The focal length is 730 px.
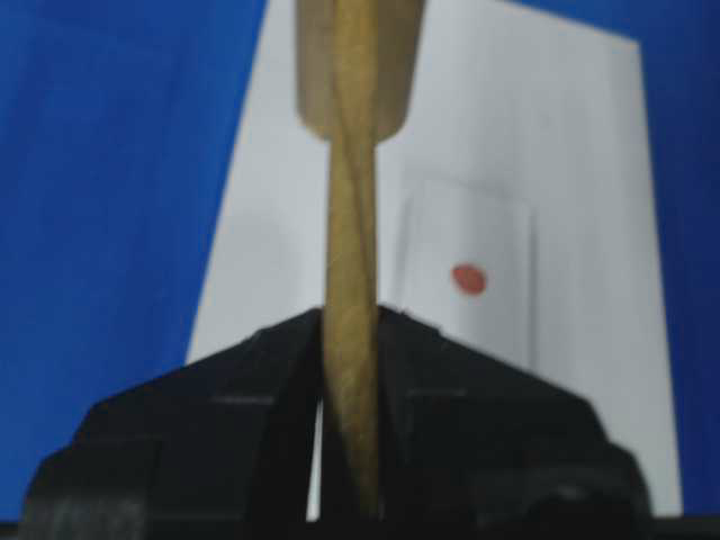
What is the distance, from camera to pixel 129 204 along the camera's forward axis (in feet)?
1.002

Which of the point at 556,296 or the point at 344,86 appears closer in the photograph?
the point at 344,86

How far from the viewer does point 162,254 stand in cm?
30.0

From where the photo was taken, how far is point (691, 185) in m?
0.393

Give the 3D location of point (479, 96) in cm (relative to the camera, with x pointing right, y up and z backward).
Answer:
(6.6, 9.8, -38.8)

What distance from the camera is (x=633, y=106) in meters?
0.409

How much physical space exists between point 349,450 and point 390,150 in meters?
0.260

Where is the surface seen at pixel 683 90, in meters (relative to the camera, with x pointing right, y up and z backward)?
(0.190, 0.110, -0.424)

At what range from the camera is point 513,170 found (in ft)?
1.216

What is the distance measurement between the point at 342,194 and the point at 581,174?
0.277m

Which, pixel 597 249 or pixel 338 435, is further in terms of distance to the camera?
pixel 597 249

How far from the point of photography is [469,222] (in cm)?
32.3

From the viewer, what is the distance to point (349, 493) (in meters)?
0.117

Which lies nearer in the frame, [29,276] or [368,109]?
[368,109]

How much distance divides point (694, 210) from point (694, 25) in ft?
0.469

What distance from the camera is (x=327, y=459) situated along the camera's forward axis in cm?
12.0

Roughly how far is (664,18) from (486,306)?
0.864ft

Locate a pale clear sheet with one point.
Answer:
(473, 271)
